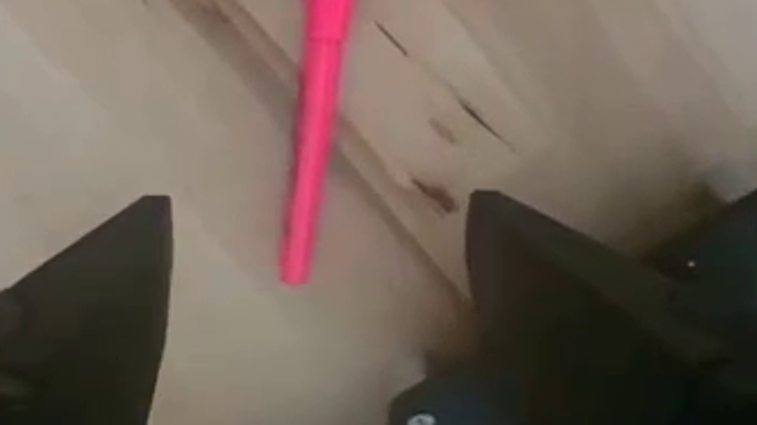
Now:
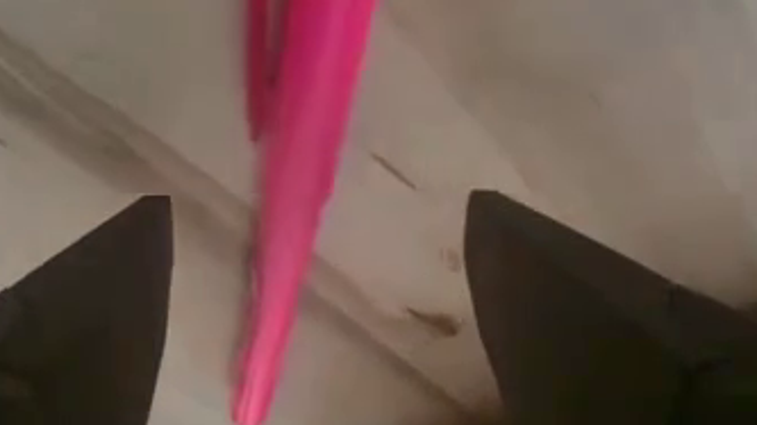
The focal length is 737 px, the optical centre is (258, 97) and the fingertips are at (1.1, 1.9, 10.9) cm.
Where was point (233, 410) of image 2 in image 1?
[282, 260]
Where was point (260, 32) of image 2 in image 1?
out of view
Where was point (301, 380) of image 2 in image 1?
[333, 245]
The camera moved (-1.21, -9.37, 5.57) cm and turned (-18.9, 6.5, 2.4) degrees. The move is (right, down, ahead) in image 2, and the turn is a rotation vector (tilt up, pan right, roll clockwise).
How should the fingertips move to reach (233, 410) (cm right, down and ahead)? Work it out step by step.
Match in image 1: (282, 260)
Lens distortion: small
Without the rotation = (282, 260) rotated by (18.9, -6.5, -2.4) degrees = (199, 14)
Shift in y = 14 - 410 = -396 px
Pixels from centre = 14 - 97 = -83 px
Depth = (focal length * move down - pixels from centre * move ahead) / shift = (737 * (-9.37) - (-83) * 5.57) / (-396) = (-6905.69 - (-462.31)) / (-396) = -6443.38 / (-396) = 16.3 cm
Right of the camera = (x - centre x) * depth / focal length = (233 - 258) * 16.3 / 737 = -0.6 cm
Down from the camera = (y - centre y) * depth / focal length = (410 - 97) * 16.3 / 737 = 6.9 cm
From the fingertips = (right, down, depth) - fingertips = (-0.6, 6.9, 16.3) - (1.1, 1.9, 10.9) = (-1.7, 5.0, 5.4) cm
Between the fingers? no
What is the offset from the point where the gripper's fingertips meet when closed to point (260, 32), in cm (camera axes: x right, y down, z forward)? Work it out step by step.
Match in image 1: out of view, so can't triangulate
Depth: about 10.8 cm
Right of the camera = (x - centre x) * depth / focal length = (260 - 258) * 10.8 / 737 = 0.0 cm
Down from the camera = (y - centre y) * depth / focal length = (32 - 97) * 10.8 / 737 = -1.0 cm
From the fingertips = (right, down, depth) - fingertips = (0.0, -1.0, 10.8) - (1.1, 1.9, 10.9) = (-1.1, -2.9, -0.1) cm
Between the fingers? no
